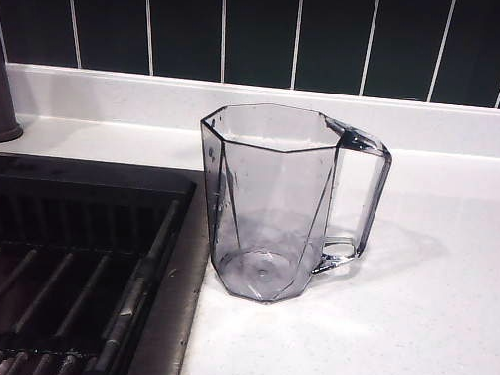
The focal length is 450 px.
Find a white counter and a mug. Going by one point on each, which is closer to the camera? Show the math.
White counter: pixel (451, 318), depth ≈ 27.9 cm
Mug: pixel (278, 204), depth ≈ 23.4 cm
Comparison: 23.4 < 27.9
Closer: mug
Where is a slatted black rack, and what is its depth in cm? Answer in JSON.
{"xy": [43, 299], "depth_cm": 35.8}
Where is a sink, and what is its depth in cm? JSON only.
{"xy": [157, 318], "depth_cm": 24.7}
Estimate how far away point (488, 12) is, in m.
0.464
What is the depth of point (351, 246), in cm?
34.4
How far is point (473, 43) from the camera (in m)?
0.480
